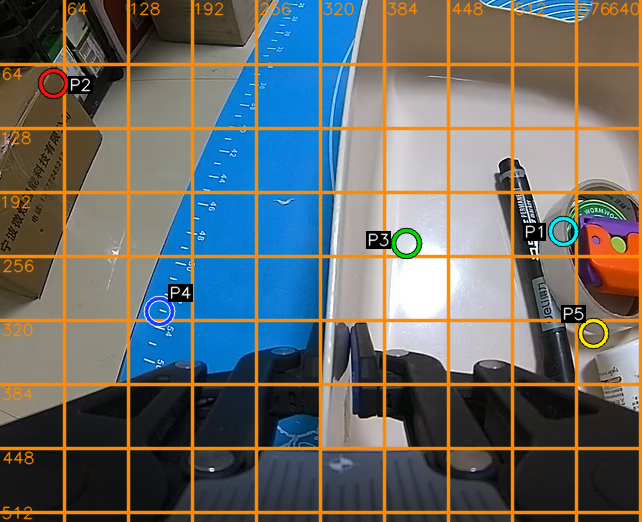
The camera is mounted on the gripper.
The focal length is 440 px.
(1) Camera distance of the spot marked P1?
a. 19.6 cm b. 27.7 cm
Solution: a
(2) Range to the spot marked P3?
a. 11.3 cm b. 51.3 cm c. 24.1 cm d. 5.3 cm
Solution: c
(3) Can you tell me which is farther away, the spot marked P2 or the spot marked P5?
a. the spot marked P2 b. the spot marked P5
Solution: a
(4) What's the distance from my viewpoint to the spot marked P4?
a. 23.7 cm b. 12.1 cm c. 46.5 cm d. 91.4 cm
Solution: a
